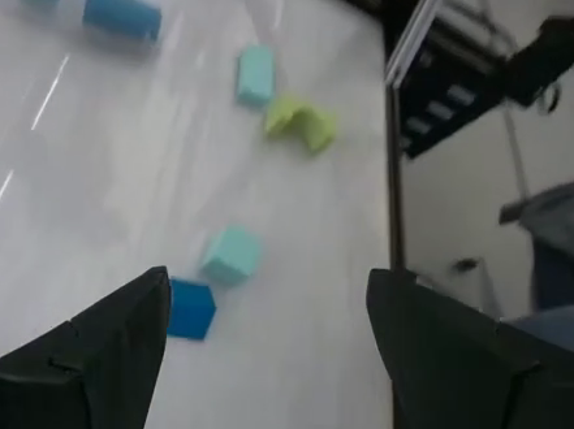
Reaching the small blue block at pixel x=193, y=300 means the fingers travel 3.7 centimetres to the left, 9.5 centimetres down and 14.5 centimetres forward.
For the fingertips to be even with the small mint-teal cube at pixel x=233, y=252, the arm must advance 16.7 centimetres.
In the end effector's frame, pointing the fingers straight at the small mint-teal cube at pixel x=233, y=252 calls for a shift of 1.0 centimetres to the left and 7.0 centimetres down.
